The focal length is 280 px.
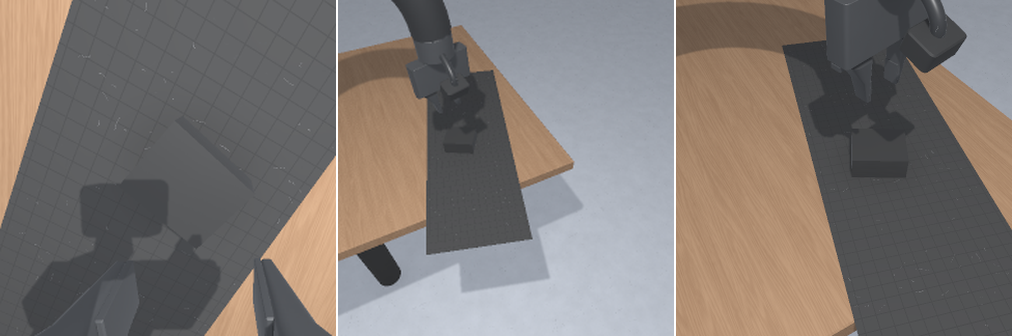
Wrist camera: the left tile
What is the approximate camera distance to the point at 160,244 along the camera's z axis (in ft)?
0.80

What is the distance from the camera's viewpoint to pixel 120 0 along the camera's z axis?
0.659 feet

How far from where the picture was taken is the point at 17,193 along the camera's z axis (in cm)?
25.9

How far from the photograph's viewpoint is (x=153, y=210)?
0.660 feet
